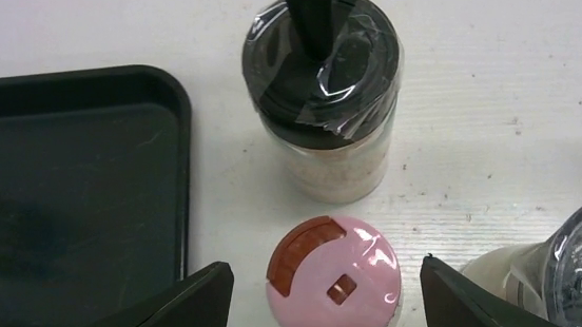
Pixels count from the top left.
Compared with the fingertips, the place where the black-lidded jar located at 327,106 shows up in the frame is higher.
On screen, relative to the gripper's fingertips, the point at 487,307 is lower.
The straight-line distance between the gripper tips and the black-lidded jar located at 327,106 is 6.0 centimetres.
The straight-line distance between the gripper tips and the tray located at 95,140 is 21.6 centimetres.
